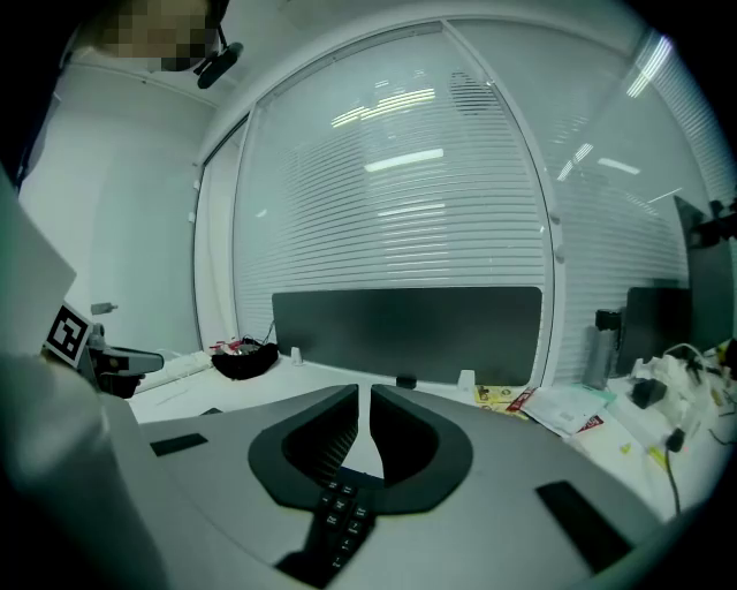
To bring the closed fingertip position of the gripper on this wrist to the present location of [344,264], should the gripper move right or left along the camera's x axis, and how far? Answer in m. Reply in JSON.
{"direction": "left", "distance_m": 0.057}

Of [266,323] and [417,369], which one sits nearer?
[417,369]

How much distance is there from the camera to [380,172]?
17.53 inches

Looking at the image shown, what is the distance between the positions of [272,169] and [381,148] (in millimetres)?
518

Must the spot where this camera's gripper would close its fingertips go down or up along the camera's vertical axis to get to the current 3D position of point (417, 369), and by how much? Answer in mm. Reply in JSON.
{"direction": "down", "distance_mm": 124}

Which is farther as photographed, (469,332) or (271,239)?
(271,239)

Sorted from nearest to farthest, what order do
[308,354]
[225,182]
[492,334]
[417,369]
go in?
[492,334], [417,369], [308,354], [225,182]

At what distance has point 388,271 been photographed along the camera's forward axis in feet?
1.521

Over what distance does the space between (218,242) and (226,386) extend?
1223mm

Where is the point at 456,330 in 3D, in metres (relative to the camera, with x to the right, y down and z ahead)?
(0.201, 0.071, 0.361)

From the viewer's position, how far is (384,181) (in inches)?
17.49

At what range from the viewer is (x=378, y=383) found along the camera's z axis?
432 mm

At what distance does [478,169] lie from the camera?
1.113 ft

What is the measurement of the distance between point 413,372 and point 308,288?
0.420m

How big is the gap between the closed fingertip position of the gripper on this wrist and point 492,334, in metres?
0.360

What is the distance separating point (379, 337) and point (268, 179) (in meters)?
0.811

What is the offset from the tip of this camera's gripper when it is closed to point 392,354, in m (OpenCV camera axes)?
(0.072, 0.090, 0.325)

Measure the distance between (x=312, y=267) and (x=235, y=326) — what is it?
596 millimetres

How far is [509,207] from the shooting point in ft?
1.055

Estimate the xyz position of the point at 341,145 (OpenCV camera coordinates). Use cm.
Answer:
(-8.6, -52.8, 48.8)

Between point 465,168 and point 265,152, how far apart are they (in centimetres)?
90.2

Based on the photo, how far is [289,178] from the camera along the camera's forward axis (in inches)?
23.00

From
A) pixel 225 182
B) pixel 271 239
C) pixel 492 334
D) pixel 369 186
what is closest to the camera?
pixel 492 334

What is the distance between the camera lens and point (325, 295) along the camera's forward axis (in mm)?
493

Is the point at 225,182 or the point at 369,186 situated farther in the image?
the point at 225,182

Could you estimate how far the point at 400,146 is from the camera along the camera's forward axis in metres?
0.413

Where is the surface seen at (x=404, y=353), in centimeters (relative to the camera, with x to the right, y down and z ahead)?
(9.5, 13.6, 41.7)
